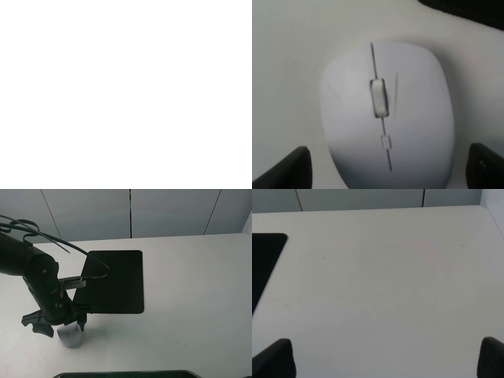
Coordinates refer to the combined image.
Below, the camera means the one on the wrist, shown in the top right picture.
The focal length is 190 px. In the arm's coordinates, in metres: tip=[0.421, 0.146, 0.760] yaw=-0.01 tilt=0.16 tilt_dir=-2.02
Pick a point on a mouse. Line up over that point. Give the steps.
Mouse: at (386, 114)
Going straight down, the gripper lands at: (389, 155)
Offset right in the picture ≈ -0.003 m
Offset up in the picture ≈ 0.027 m
Picture right, in the arm's axes = (cos(yaw), sin(yaw)) = (cos(-0.01), sin(-0.01)) = (1.000, -0.010)
Picture up, in the arm's axes = (-sin(yaw), cos(yaw)) = (0.010, 1.000)
Move = offset right × picture right + offset up × picture up = -0.003 × (1.000, -0.010) + 0.027 × (0.010, 1.000) = (-0.003, 0.027) m
Target = tip + move = (0.421, 0.146) + (-0.003, 0.027) = (0.418, 0.173) m
Distance to move = √((-0.003)² + 0.027²) = 0.027 m
Lined up to begin with (within 0.02 m)? 0.027 ≥ 0.02, so no
